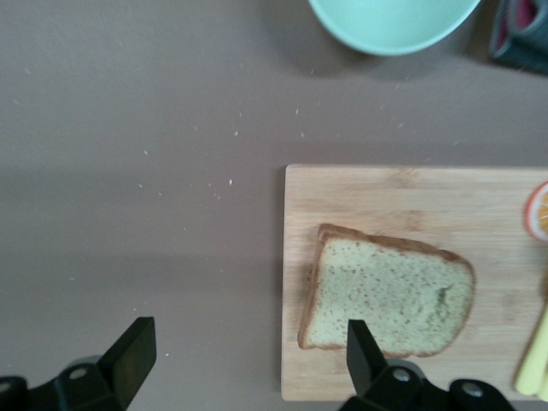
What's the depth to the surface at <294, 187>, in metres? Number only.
0.272
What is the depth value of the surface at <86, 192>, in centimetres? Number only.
28.6
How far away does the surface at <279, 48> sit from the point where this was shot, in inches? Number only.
10.1
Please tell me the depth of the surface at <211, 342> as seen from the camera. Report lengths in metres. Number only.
0.329
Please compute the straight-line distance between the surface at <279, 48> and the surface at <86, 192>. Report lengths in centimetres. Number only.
20.3
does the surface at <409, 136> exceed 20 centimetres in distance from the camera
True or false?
true
